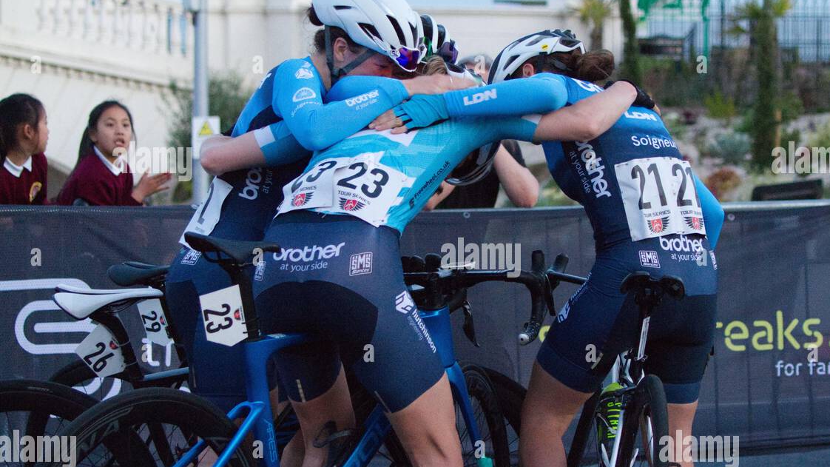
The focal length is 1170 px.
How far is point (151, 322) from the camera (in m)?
4.324
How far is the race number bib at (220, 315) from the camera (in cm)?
353.5
